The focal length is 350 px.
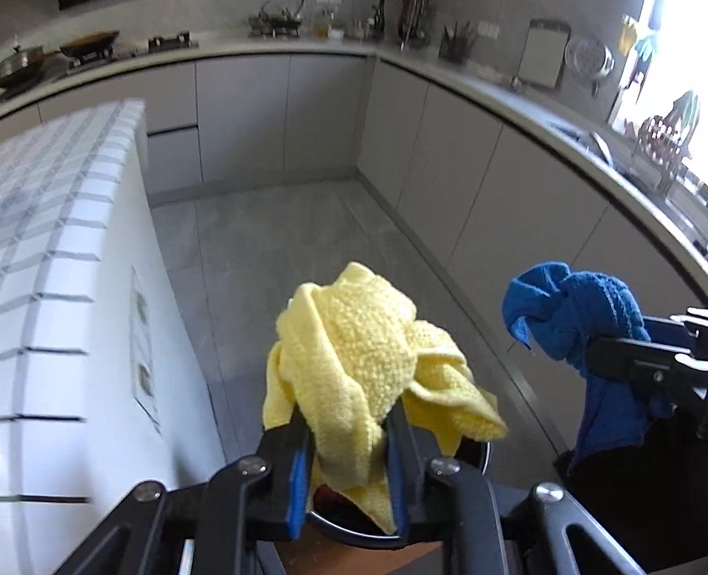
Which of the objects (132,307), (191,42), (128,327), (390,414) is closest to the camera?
(390,414)

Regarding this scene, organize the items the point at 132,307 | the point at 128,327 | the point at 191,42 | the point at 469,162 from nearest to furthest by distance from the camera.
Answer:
the point at 128,327 < the point at 132,307 < the point at 469,162 < the point at 191,42

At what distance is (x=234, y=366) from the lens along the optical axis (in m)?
1.07

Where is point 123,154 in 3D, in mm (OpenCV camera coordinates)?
(-242, -146, 289)

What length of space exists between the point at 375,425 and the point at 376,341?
2.4cm

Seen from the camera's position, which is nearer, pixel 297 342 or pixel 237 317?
pixel 297 342

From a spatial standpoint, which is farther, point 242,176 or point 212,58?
point 242,176

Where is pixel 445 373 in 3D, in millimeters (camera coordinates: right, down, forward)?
(33, 31, 120)

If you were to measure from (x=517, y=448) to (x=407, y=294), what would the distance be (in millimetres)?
749

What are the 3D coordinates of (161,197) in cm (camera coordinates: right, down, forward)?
(-100.2, -48.9, 158.4)

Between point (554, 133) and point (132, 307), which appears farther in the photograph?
point (554, 133)

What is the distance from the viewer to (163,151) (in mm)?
1413

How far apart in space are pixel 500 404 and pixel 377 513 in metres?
1.18

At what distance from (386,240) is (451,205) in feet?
1.39

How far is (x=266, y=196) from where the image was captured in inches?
69.69

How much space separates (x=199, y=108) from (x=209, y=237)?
621 millimetres

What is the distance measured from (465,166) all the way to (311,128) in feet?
2.89

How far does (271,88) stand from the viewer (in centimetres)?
141.3

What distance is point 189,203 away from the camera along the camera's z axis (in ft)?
5.43

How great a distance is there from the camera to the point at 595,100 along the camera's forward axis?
3.408 ft

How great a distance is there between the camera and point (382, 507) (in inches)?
4.00

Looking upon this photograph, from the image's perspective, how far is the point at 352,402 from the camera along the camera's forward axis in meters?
0.09

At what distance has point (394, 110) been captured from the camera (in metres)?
1.48
